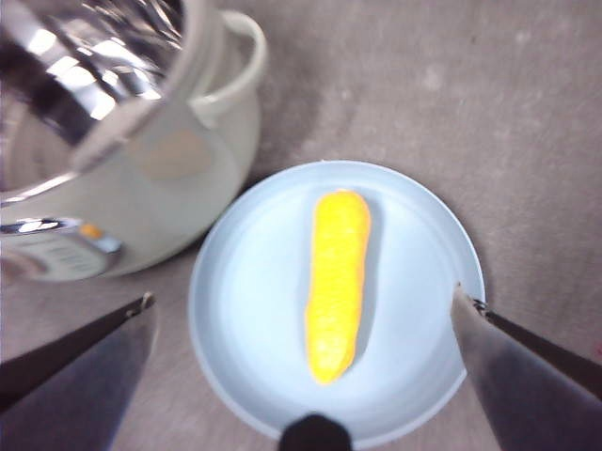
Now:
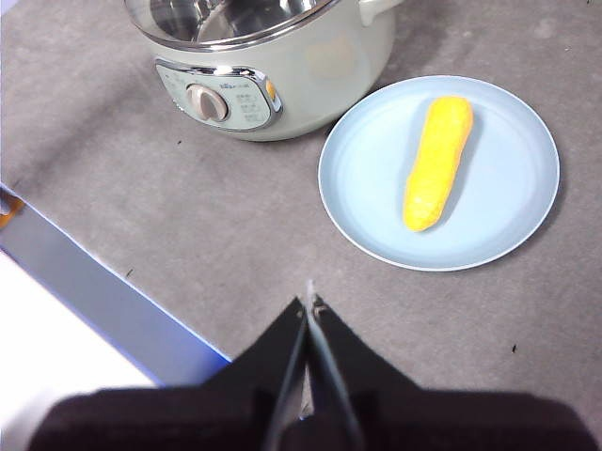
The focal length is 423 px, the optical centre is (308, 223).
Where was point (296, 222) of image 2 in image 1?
[175, 383]
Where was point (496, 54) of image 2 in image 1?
[383, 118]
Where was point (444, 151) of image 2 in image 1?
[343, 273]
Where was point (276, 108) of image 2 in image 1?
[111, 249]
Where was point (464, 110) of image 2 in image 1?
[356, 212]
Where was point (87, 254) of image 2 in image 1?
out of view
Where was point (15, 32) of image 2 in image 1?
out of view
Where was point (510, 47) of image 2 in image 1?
[397, 106]
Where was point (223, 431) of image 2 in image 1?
on the gripper
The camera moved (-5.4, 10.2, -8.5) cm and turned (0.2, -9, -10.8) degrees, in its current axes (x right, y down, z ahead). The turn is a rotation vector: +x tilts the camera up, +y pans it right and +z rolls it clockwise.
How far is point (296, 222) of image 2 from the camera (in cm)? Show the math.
Same point in image 1: (175, 383)
Lens distortion: small
Without the rotation = (175, 383) rotated by (-0.2, 9, 10.8) degrees = (218, 358)
Parallax in y = 358 - 222 = 136 px
Pixels from centre = 358 - 223 = 135 px
Depth = (focal length * move down - pixels from centre * move ahead) / parallax = (423 * 10.2 - 135 * (-8.5)) / 136 = (4314.6 - (-1147.5)) / 136 = 5462.1 / 136 = 40.2 cm
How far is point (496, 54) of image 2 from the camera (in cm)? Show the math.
Same point in image 1: (383, 118)
Lens distortion: small
Without the rotation = (383, 118) rotated by (-0.2, 9, 10.8) degrees = (473, 138)
Parallax in y = 138 - 54 = 84 px
Pixels from centre = 138 - 223 = -85 px
Depth = (focal length * move down - pixels from centre * move ahead) / parallax = (423 * 10.2 - (-85) * (-8.5)) / 84 = (4314.6 - 722.5) / 84 = 3592.1 / 84 = 42.8 cm
